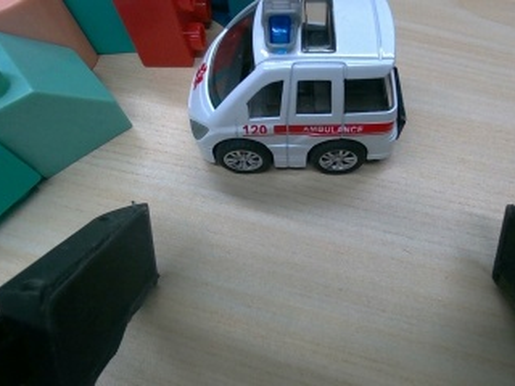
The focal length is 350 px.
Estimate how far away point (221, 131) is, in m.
0.10
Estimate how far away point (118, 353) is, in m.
0.09
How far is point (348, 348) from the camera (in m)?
0.09
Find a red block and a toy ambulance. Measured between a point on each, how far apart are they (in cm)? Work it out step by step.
Red block: pixel (166, 23), depth ≈ 11.6 cm
Toy ambulance: pixel (296, 103), depth ≈ 8.8 cm
Offset in the image plane ≈ 5.5 cm
Depth offset = 11.6 - 8.8 = 2.8 cm
Straight-line distance = √(offset in the image plane² + depth offset²) = √(5.5² + 2.8²) = 6.2 cm
